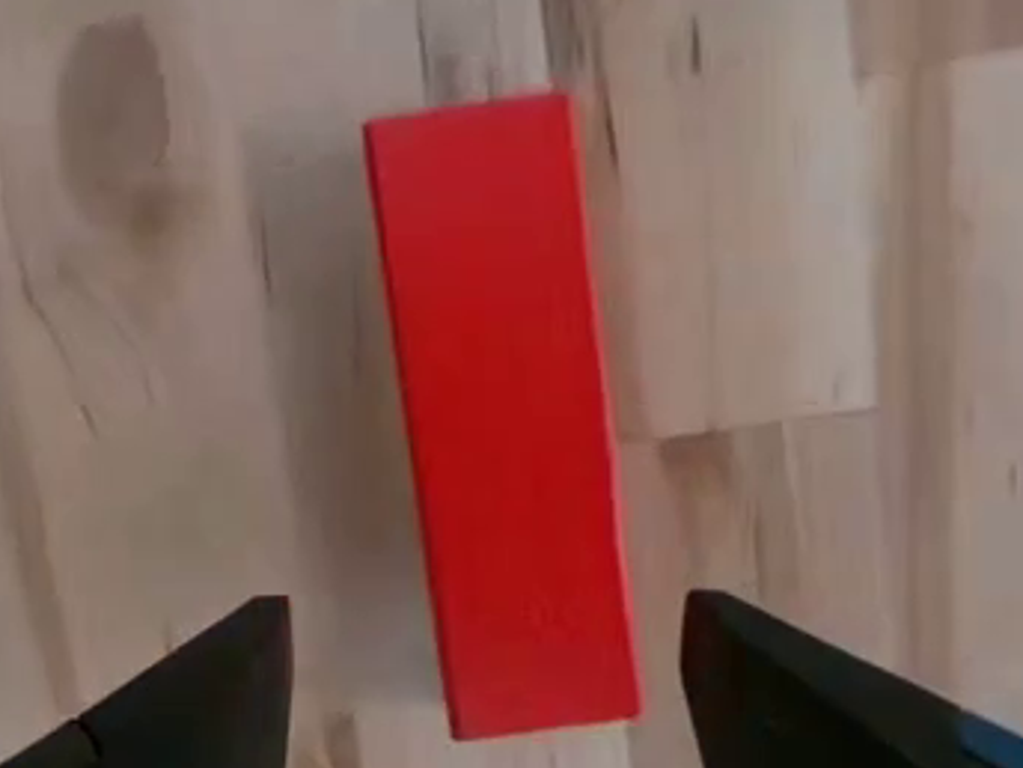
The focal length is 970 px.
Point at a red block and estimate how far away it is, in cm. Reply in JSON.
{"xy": [471, 165], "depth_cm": 12.5}
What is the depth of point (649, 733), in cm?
15.8
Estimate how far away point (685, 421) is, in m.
0.150
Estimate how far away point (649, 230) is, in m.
0.145
